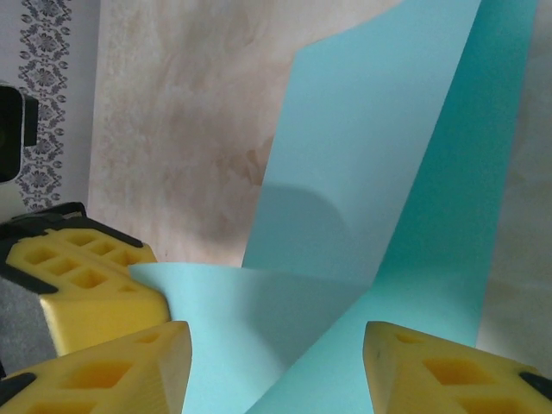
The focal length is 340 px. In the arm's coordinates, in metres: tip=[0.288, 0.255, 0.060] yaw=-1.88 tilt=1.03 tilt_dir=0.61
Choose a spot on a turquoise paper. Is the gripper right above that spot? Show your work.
Turquoise paper: pixel (428, 289)
Where the gripper would land: (384, 315)
Gap right in the picture ~ 0.017 m
Gap up in the picture ~ 0.011 m
Picture right, in the arm's axes = (cos(yaw), sin(yaw)) = (cos(-1.88), sin(-1.88)) = (-0.304, -0.953)
Picture up, in the arm's axes = (-sin(yaw), cos(yaw)) = (0.953, -0.304)
Move = gap right * picture right + gap up * picture up = 0.017 * (-0.304, -0.953) + 0.011 * (0.953, -0.304) = (0.005, -0.020) m
Target = tip + move = (0.288, 0.255) + (0.005, -0.020) = (0.293, 0.235) m
Distance to move = sqrt(0.005**2 + (-0.020)**2) = 0.021 m
Lined up (within 0.02 m)? 0.021 >= 0.02, so no
